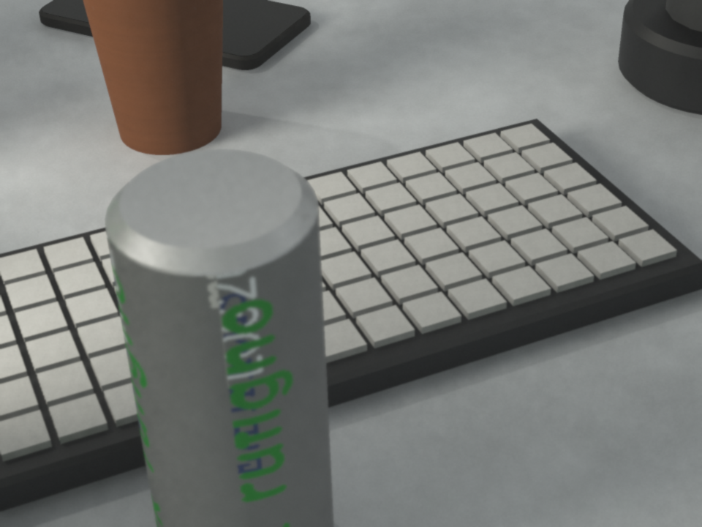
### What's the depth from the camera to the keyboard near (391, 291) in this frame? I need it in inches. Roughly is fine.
Around 18 in.

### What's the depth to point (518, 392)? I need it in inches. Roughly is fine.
Around 17 in.

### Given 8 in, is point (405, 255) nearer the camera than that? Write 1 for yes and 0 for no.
0

